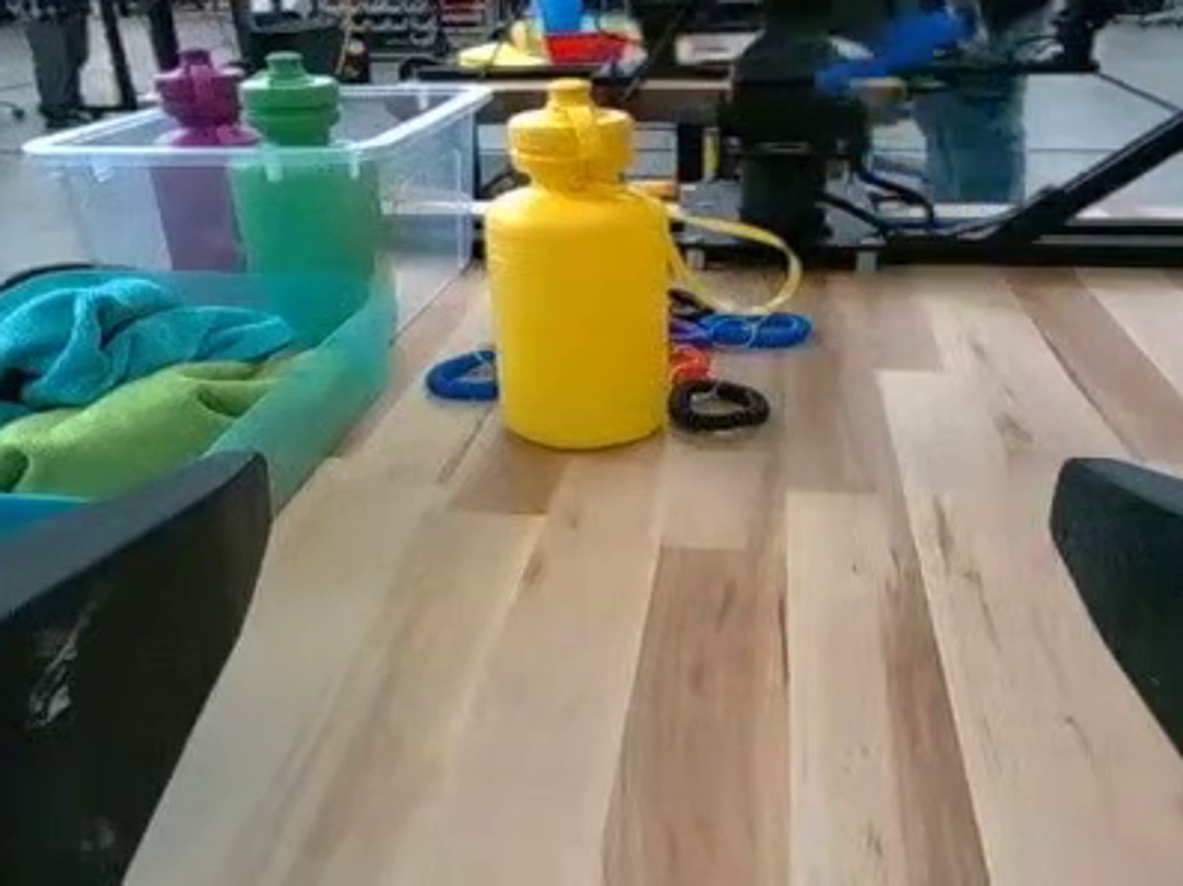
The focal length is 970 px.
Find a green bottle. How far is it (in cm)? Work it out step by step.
Position in the image: (304, 185)
Opposite edges: (237, 197), (375, 177)
Size in pixels = sqrt((375 - 237)**2 + (197 - 177)**2) = 139 px
True size ~ 8.5 cm
Distance from the camera = focal length * true size / size in pixels = 970 * 8.5 / 139 = 59.3 cm
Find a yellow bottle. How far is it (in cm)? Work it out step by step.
Position in the image: (575, 233)
Opposite edges: (578, 81), (578, 447)
Size in pixels = 447 - 81 = 366 px
True size ~ 18.1 cm
Distance from the camera = focal length * true size / size in pixels = 970 * 18.1 / 366 = 48.0 cm
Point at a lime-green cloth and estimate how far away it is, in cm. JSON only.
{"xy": [87, 453], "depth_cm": 39.7}
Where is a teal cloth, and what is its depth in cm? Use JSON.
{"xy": [87, 337], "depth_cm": 44.9}
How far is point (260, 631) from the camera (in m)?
0.379
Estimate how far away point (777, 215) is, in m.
0.733
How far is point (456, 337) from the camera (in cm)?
64.9
